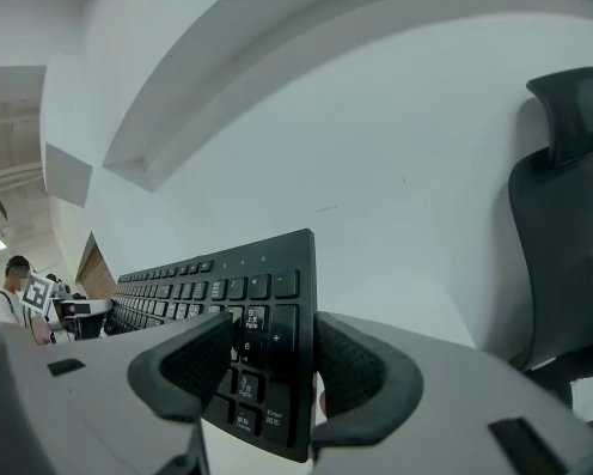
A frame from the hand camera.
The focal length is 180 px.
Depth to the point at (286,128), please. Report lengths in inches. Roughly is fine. Approx. 15 inches
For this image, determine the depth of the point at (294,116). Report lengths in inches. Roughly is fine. Approx. 15 inches
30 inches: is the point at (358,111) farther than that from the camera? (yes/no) No
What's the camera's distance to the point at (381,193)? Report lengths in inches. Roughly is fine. Approx. 15 inches
